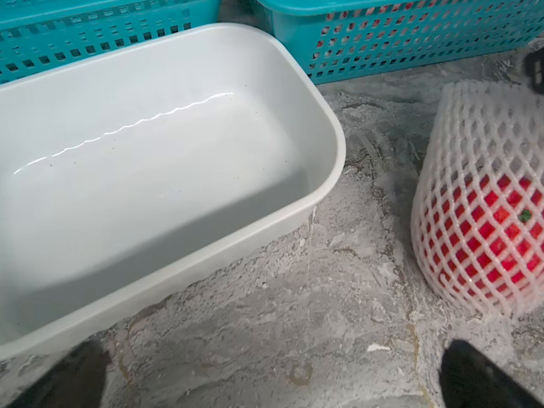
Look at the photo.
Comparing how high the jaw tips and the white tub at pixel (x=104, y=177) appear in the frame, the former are lower.
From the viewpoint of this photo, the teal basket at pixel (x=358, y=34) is 28 centimetres away.
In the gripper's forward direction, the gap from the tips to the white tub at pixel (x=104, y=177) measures 17 centimetres.
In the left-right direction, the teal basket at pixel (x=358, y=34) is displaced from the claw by 6 centimetres right.
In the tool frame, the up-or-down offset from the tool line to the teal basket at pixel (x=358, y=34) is 5 centimetres up.
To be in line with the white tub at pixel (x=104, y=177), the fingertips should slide 13 centimetres left.
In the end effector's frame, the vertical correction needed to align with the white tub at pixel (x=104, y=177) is 4 centimetres down.
